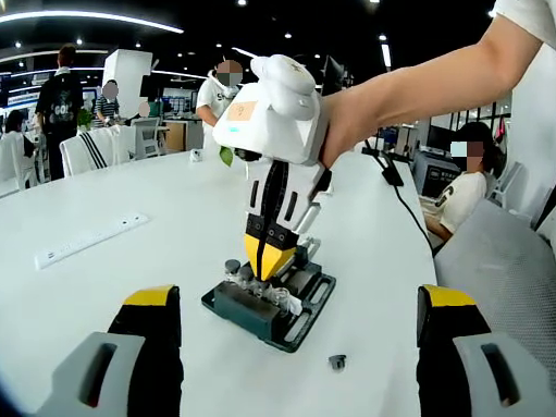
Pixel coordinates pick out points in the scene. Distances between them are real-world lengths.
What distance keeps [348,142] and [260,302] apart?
186 mm

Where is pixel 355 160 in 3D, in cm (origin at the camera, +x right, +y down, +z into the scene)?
(50.4, -31.0, 140.5)

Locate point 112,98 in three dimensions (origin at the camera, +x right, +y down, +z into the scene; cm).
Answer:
(-294.5, -181.6, 285.7)

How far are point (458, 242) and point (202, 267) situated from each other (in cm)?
45.5

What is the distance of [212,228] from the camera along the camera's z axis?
46.3cm

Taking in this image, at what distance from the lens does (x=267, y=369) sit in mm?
193

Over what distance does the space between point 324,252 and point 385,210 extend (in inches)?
12.91

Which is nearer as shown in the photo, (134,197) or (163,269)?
(163,269)

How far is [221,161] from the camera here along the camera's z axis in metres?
1.043

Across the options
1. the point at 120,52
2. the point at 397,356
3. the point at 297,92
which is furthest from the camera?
the point at 120,52

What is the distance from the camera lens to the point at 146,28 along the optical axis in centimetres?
291.9

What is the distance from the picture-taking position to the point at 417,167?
8.298ft

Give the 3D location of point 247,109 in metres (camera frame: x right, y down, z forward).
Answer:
(-0.026, -0.081, 0.173)

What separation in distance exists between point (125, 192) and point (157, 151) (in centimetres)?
270.0

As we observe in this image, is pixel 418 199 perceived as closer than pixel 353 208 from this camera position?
No

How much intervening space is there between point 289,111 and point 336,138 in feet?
0.191

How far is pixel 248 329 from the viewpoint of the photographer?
0.235 m

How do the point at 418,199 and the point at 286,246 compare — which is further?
the point at 418,199

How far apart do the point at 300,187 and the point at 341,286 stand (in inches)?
7.98

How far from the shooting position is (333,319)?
263 mm

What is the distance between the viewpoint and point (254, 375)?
0.610 ft

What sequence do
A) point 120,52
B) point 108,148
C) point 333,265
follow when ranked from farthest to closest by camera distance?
point 120,52
point 108,148
point 333,265

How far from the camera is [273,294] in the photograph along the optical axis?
238 mm
